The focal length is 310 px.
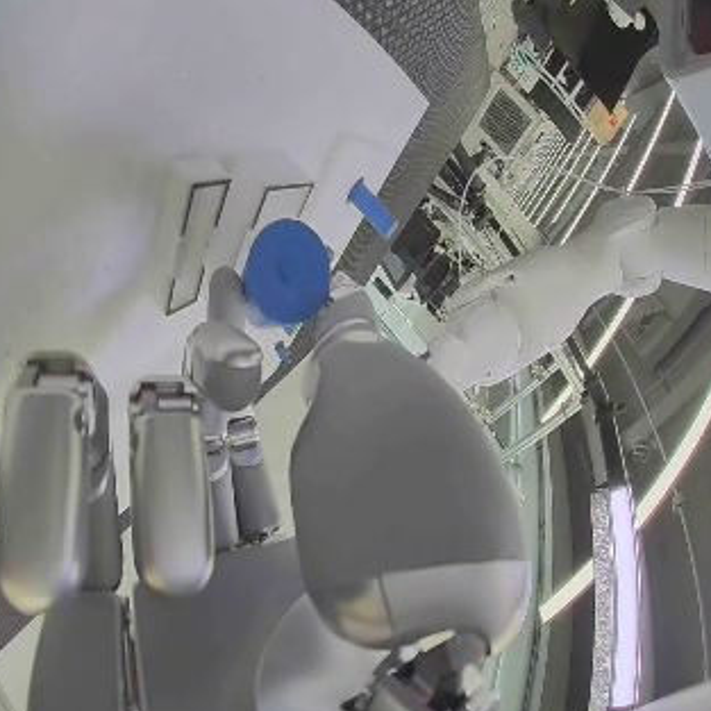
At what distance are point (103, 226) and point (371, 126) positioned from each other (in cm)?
18.7

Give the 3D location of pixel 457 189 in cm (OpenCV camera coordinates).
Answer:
(27.7, -34.1, 74.9)

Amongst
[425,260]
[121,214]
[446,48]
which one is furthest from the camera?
[425,260]

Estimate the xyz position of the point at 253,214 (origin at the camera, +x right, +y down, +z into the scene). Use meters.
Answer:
(-0.044, -0.051, 0.125)

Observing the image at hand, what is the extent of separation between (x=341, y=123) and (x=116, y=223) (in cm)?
13.8

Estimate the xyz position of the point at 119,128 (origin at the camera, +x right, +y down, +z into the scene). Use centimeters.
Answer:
(-6.3, -5.3, 5.9)

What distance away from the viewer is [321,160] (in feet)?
0.571

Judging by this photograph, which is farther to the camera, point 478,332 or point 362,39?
point 478,332

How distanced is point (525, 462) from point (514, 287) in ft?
9.324

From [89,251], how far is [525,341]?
42.1 centimetres

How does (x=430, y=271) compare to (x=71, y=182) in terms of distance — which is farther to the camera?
(x=430, y=271)

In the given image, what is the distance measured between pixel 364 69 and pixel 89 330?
0.177m

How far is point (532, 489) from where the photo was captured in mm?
2545

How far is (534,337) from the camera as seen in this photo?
36.5 cm

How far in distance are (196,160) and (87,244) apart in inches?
1.82

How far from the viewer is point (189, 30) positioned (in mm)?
59

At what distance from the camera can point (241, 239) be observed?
5.24 inches

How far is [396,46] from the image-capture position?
16.5 centimetres

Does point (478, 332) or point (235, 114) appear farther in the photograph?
point (478, 332)

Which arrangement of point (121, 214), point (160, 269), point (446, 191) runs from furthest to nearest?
point (446, 191), point (160, 269), point (121, 214)

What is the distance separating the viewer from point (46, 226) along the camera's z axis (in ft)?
0.175

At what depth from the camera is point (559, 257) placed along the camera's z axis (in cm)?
36.2

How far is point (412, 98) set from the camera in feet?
0.768
